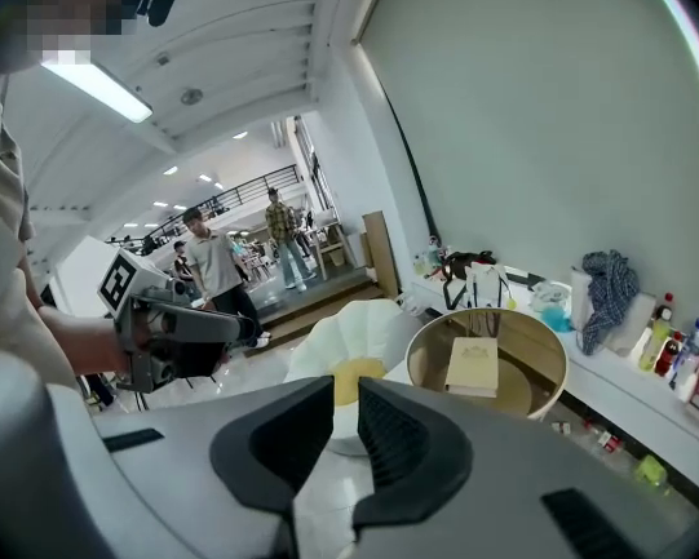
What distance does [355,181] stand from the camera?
2.191 m

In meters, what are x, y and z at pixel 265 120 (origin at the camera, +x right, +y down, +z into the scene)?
(-1.110, -2.122, 2.064)

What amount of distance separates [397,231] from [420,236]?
0.217m

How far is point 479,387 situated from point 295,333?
6.610 ft

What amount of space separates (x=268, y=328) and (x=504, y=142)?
9.355ft

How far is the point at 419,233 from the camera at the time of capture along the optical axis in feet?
5.427

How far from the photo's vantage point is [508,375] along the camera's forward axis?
729mm

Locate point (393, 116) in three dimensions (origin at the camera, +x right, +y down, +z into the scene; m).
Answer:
(0.375, -1.386, 1.366)

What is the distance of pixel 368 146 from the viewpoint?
60.35 inches

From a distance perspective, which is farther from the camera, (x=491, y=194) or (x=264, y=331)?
(x=264, y=331)

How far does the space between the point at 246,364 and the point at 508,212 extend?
265.5 cm

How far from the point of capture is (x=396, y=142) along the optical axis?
4.681 ft

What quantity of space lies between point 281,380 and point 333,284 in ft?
5.109

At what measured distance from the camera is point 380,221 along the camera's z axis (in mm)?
2004

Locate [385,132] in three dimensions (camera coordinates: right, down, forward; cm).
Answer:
(30.1, -122.1, 138.8)

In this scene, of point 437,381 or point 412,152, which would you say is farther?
point 412,152

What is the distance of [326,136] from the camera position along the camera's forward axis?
243.9cm

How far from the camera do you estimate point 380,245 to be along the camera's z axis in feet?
7.331

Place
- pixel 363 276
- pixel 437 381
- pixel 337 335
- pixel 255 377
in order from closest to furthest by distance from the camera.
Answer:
1. pixel 437 381
2. pixel 337 335
3. pixel 255 377
4. pixel 363 276

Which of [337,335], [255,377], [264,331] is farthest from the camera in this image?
[264,331]

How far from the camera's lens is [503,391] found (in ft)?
2.196

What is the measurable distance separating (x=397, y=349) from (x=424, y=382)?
293 mm

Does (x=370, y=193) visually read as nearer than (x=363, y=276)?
Yes
